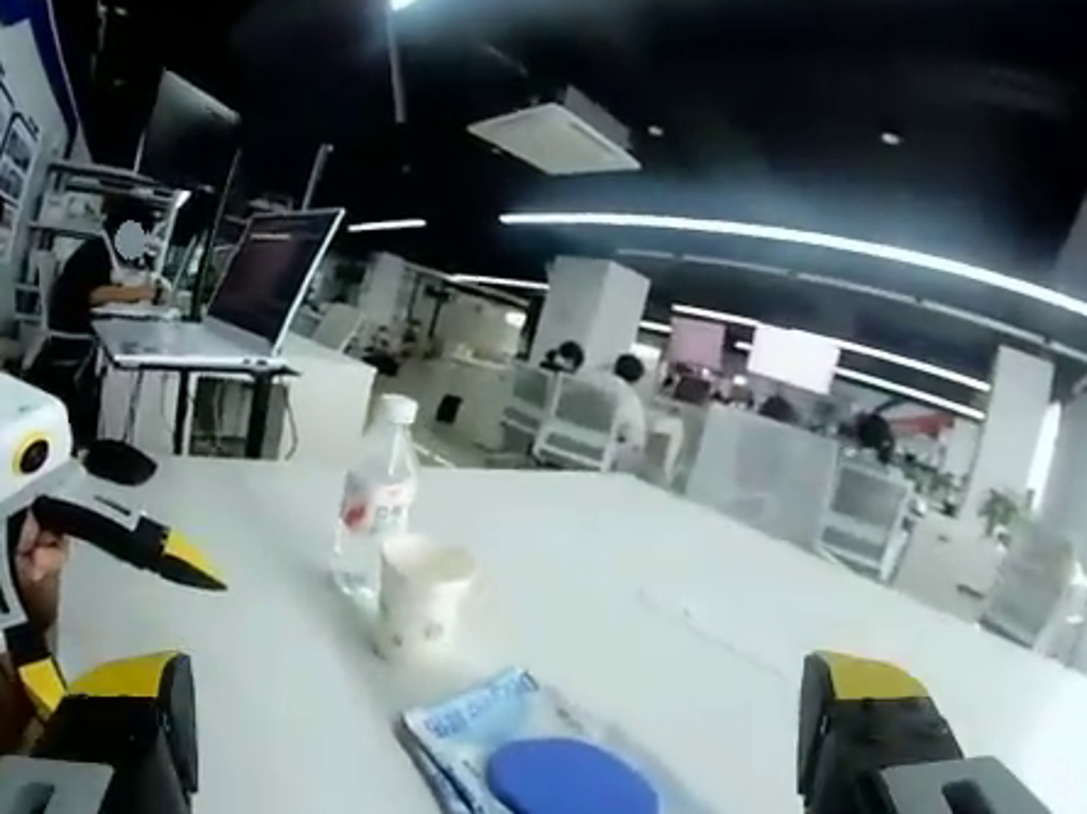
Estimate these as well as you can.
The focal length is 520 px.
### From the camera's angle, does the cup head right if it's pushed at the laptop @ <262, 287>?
No

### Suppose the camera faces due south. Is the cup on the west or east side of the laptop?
West

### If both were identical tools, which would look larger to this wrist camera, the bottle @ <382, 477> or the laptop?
The bottle

